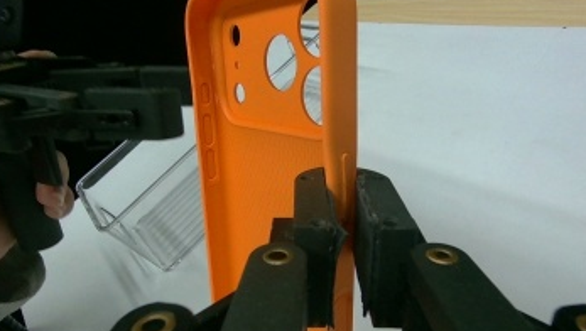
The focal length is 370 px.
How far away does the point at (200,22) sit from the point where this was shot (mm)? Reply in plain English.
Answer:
The point at (200,22) lies at roughly 126 millimetres from the camera.
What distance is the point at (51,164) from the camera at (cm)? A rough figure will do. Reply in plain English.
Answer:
The point at (51,164) has a depth from the camera of 21 centimetres.
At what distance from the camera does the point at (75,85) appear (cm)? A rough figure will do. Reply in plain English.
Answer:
The point at (75,85) has a depth from the camera of 21 centimetres.
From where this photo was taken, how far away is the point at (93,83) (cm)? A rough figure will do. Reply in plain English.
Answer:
The point at (93,83) lies at roughly 21 centimetres from the camera.
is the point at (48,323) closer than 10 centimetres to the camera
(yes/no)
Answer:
No
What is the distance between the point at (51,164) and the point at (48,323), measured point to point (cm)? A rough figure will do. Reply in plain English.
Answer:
The segment joining the point at (51,164) and the point at (48,323) has a length of 22 centimetres.
